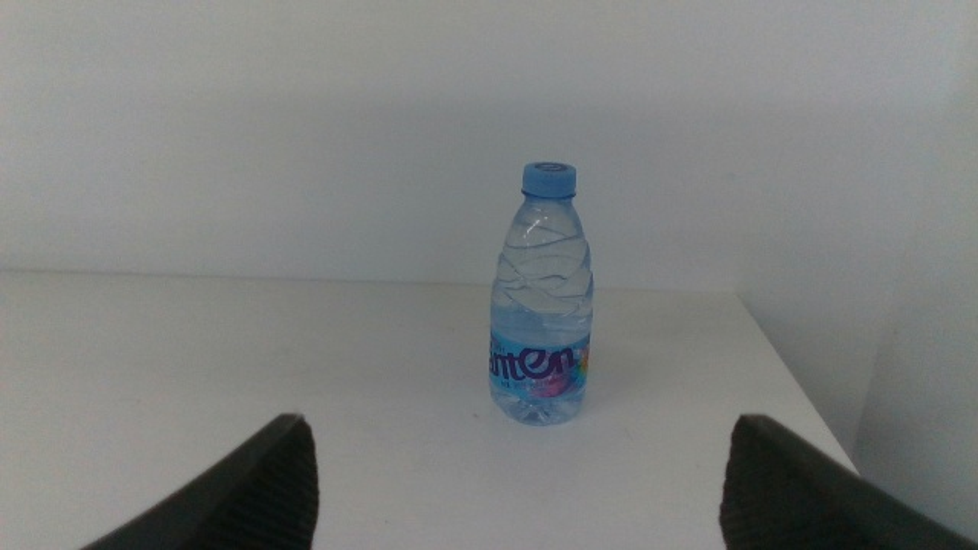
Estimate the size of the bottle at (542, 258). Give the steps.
Actual size: about 17.1 cm
Endpoints: (538, 425), (545, 162)
Apparent size = sqrt((545 - 538)^2 + (425 - 162)^2) = 263 px
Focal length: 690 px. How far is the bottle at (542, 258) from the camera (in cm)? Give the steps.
Depth = focal length * actual size / apparent size = 690 * 17.1 / 263 = 44.9 cm
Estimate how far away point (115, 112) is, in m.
0.629
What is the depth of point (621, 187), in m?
0.641
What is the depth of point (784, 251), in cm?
65.9
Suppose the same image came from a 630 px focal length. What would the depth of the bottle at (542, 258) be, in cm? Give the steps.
Depth = focal length * actual size / apparent size = 630 * 17.1 / 263 = 41.0 cm
